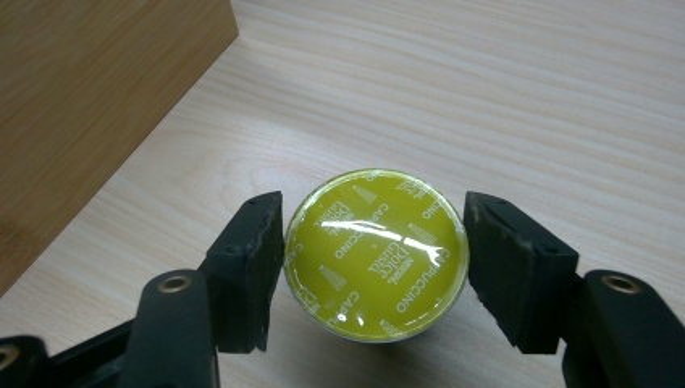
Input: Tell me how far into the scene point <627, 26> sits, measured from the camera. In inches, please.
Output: 8.2 in
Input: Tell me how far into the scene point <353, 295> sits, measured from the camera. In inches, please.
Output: 3.3 in
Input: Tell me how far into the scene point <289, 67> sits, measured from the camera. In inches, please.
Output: 7.5 in
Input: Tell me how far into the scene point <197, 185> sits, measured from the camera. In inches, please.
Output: 6.0 in
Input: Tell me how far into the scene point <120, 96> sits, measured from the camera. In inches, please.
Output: 5.7 in
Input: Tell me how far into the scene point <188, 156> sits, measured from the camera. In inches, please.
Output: 6.3 in
